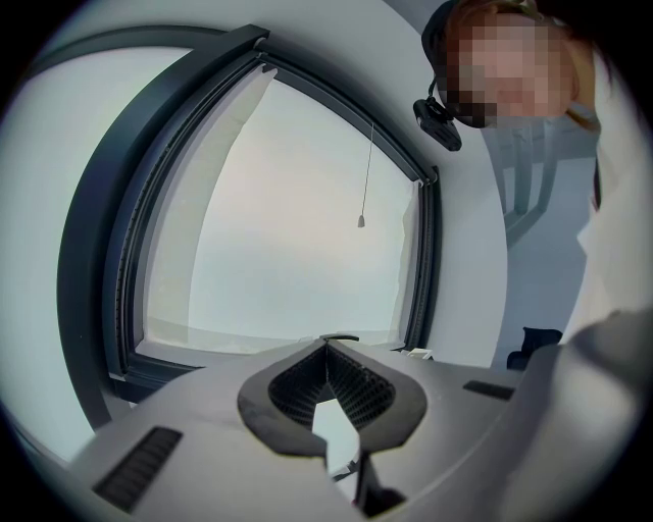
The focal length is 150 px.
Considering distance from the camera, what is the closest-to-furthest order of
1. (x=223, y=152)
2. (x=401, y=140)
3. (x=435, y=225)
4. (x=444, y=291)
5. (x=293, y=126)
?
(x=223, y=152) < (x=293, y=126) < (x=401, y=140) < (x=444, y=291) < (x=435, y=225)

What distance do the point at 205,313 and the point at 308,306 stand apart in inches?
8.80

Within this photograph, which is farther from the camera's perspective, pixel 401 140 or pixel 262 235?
pixel 401 140

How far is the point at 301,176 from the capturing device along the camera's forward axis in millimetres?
348

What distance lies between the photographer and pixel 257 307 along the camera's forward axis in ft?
0.983

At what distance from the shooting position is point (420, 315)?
52.0 centimetres

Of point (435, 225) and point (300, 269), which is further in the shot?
point (435, 225)

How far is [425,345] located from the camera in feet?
1.653

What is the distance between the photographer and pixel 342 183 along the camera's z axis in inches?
16.32

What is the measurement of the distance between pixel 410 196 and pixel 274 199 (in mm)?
602

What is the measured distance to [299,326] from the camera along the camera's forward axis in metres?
0.349

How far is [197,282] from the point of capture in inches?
9.37

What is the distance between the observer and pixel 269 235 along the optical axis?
0.313 meters

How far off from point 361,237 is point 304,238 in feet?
0.613

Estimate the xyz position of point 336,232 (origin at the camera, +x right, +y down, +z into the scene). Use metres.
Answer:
(0.029, -0.078, 0.403)

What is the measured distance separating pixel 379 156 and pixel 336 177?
26.8 centimetres

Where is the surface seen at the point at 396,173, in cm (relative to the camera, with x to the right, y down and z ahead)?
(30.3, -37.8, 56.9)

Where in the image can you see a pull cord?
(361, 221)
